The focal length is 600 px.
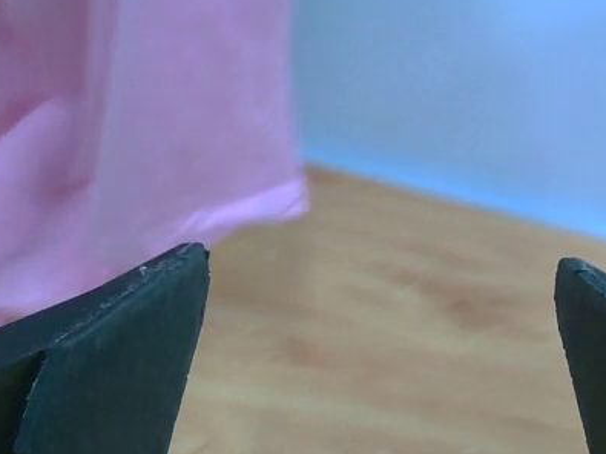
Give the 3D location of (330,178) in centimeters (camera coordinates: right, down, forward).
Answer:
(3.0, -5.1, 62.7)

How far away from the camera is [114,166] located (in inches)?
11.69

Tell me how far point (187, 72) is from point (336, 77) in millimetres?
341

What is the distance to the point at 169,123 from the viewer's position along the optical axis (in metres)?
0.29

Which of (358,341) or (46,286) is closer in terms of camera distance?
(46,286)

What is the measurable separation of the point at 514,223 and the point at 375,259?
0.606 feet

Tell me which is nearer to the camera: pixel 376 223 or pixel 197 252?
pixel 197 252

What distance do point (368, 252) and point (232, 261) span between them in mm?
126

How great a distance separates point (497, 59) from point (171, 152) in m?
0.38

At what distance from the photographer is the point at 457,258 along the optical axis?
22.45 inches

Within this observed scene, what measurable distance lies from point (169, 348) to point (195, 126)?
0.18 metres

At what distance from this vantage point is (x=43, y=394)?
86 millimetres

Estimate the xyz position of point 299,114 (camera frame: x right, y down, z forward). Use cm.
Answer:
(-0.2, -11.9, 63.1)

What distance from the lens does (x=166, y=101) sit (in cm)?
28.2

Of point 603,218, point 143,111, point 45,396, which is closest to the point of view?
point 45,396

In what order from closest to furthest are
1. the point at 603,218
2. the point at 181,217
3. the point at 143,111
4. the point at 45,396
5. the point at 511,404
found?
the point at 45,396, the point at 143,111, the point at 181,217, the point at 511,404, the point at 603,218

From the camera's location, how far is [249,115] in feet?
0.97

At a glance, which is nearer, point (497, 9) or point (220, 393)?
point (220, 393)

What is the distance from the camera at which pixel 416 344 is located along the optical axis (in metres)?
0.49

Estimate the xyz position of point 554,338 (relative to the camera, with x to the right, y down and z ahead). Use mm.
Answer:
(224, 100, 516)

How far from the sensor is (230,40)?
0.27 meters

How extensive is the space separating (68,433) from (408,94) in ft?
1.79

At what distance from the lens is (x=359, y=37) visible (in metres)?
0.56
